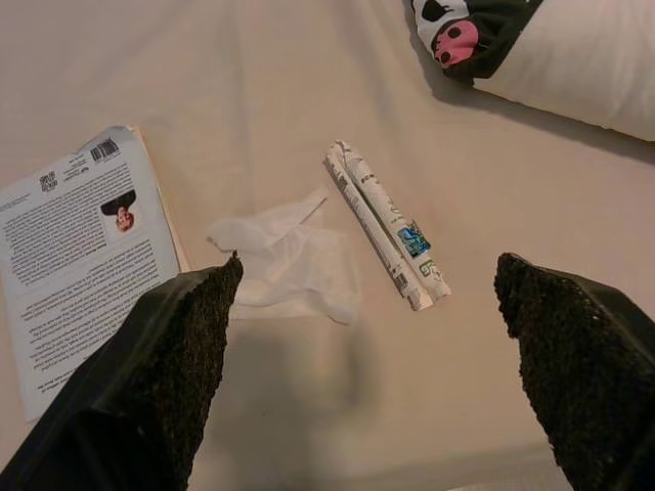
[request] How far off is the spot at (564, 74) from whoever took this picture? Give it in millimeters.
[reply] 284
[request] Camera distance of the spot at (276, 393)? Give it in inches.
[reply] 11.2
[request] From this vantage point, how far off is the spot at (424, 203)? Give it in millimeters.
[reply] 320
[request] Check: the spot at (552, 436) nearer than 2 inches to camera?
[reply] no
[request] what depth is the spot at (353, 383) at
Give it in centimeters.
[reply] 28.3
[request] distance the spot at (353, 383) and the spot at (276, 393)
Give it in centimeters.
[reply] 5.4
